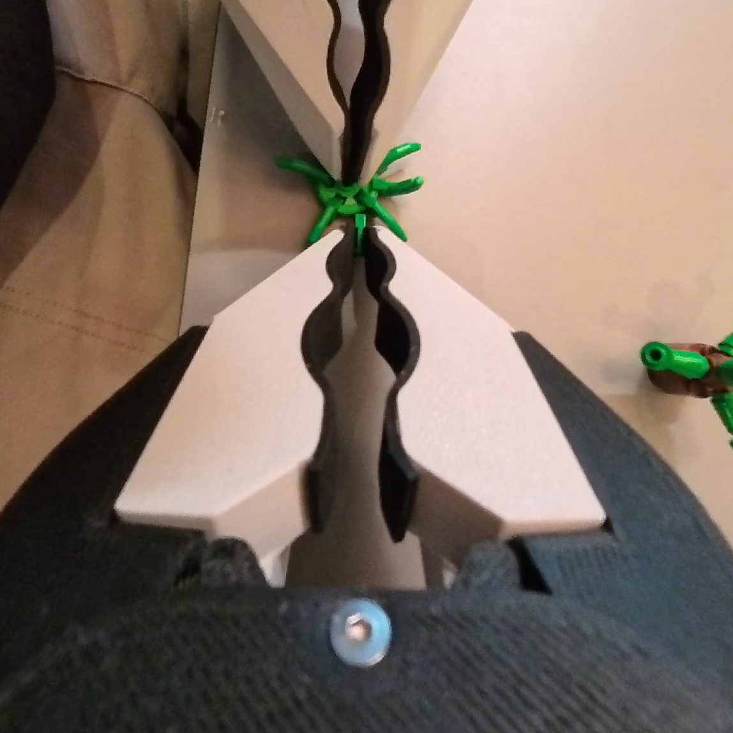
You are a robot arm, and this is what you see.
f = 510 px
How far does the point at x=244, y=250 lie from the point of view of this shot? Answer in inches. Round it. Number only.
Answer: 6
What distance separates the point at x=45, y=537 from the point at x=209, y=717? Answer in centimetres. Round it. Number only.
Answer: 3
